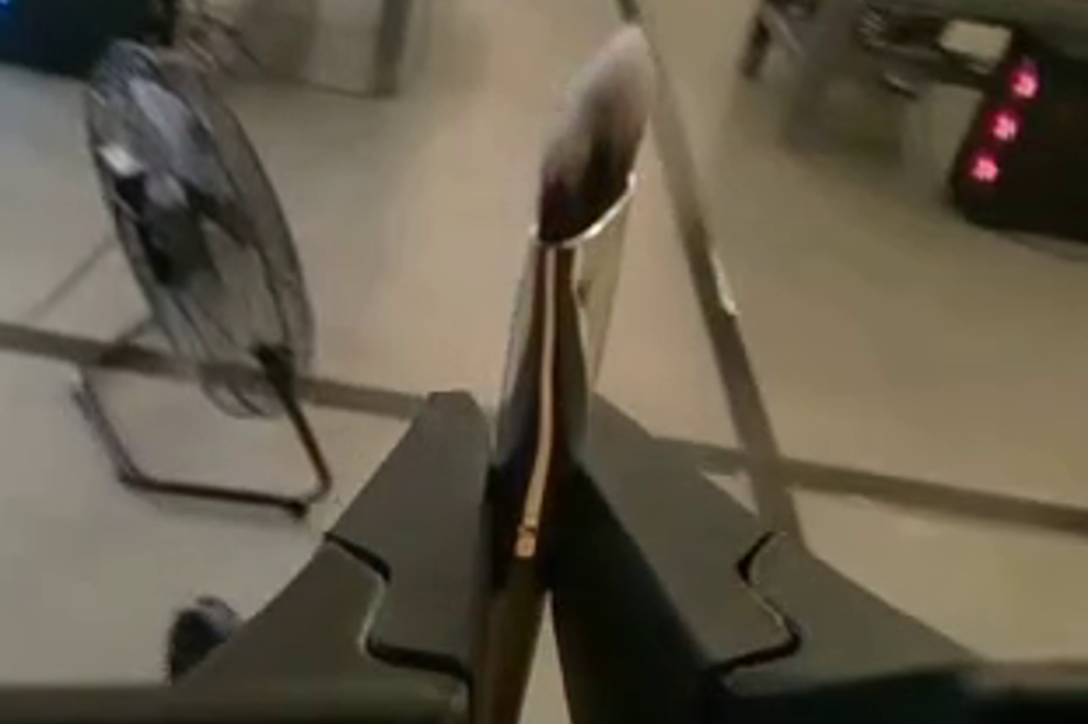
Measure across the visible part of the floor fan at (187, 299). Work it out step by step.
Physical span ≈ 64.2 cm
Opposite edges: (159, 49), (210, 498)
Apparent span = √((210 - 159)² + (498 - 49)²) = 452 px
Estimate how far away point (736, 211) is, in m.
2.73
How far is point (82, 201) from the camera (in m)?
2.23
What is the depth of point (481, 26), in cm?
354.6
